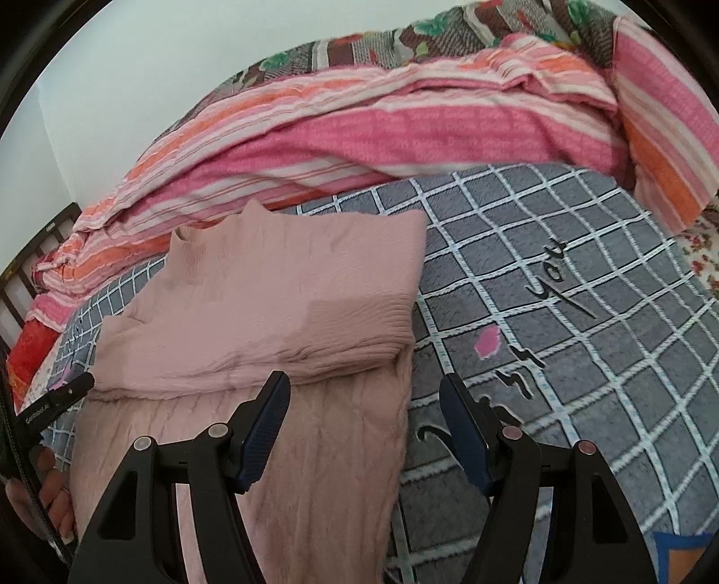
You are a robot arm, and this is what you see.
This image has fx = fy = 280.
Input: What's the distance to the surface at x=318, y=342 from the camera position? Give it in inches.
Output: 6.1
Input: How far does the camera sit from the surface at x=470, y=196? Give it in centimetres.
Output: 24.0
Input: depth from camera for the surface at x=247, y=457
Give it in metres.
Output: 0.067
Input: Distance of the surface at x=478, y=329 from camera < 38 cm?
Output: yes
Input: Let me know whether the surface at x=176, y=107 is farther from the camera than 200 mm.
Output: yes
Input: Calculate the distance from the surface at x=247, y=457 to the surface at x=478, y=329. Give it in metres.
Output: 0.142
